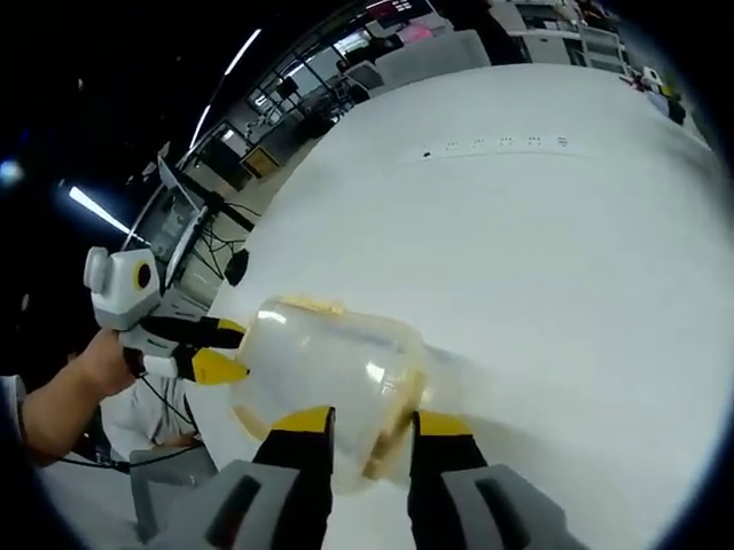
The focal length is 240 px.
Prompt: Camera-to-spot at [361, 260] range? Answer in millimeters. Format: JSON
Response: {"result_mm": 282}

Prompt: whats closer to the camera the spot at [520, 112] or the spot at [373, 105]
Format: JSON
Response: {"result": "spot at [520, 112]"}

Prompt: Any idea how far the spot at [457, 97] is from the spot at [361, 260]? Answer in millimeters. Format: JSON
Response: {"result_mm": 433}

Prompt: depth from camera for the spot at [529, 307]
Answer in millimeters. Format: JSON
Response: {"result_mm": 154}

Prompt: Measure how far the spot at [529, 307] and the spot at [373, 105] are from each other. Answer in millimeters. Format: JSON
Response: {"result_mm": 784}

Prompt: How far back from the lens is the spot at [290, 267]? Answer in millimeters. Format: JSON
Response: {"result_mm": 376}

